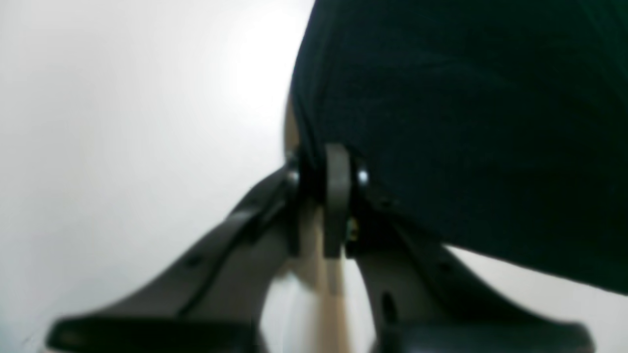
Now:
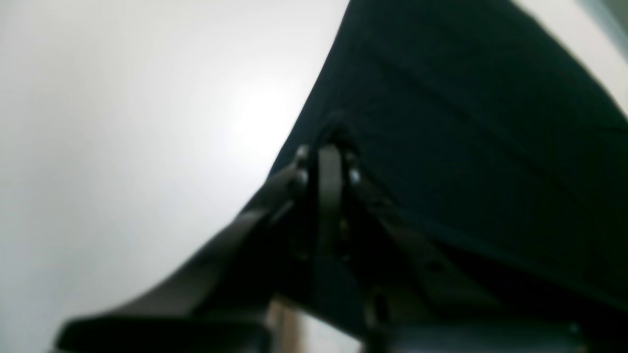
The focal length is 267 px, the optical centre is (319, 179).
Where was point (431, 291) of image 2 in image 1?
on the gripper
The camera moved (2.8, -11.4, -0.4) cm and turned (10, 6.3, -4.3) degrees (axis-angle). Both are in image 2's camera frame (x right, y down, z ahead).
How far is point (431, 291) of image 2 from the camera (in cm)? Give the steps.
Same point in image 1: it moves with the camera, so can't triangulate
Depth ≈ 5.6 cm
